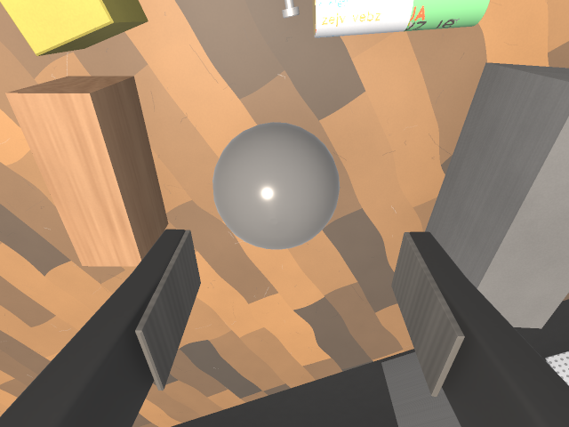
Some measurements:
the block located at 511,192 from gripper fingertips (metres) = 0.101
tool tip to pixel 156,221 (metres) = 0.121
the ball located at 276,186 lateral offset from the fingertips (metres) = 0.008 left
L/R offset from the gripper to the block located at 95,165 (metres) = 0.090 left
fingertips → the battery located at 393,15 (metres) = 0.108
